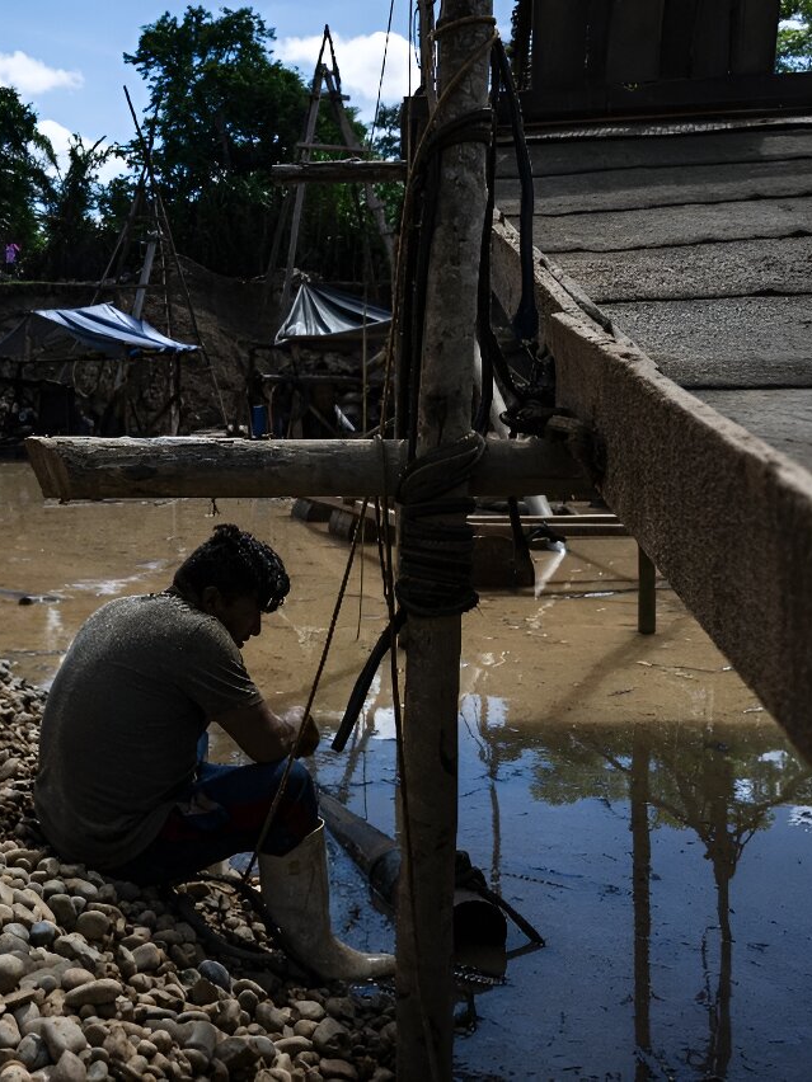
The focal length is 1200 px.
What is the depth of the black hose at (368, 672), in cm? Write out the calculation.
Endpoints: (400, 608), (333, 751)
True size ≈ 35.2 cm
Size in pixels = √((400 - 333)² + (751 - 608)²) = 158 px
Depth = focal length · true size / size in pixels = 1200 · 35.2 / 158 = 267.3 cm
